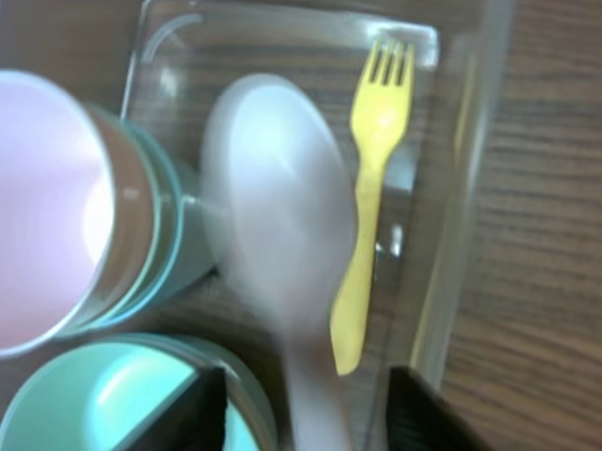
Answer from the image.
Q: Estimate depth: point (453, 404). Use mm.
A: Roughly 230 millimeters.
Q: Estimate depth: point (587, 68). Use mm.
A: Roughly 217 millimeters.
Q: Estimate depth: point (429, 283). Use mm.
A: Roughly 232 millimeters.
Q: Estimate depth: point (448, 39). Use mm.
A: Roughly 228 millimeters.
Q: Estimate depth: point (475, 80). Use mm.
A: Roughly 226 millimeters.
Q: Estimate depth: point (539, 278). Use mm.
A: Roughly 223 millimeters.
